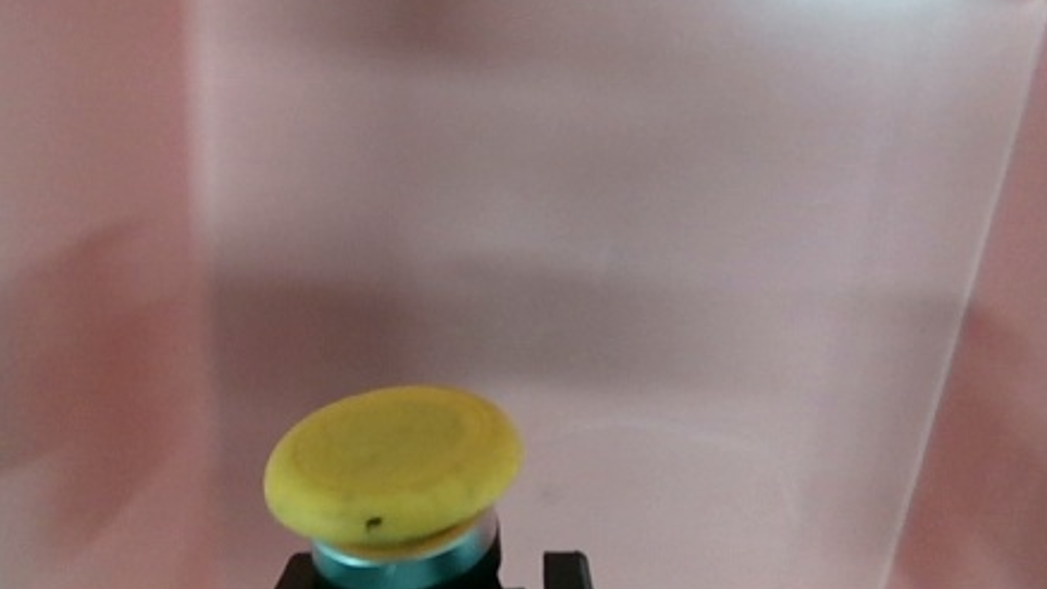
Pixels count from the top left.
how wide would u say the button is
No need to be exact. Reply in plain English. Answer: 38 millimeters or so.
I want to know how far the button is from the camera. No need to be exact. Reply in plain English. Answer: It's roughly 132 millimeters from the lens.
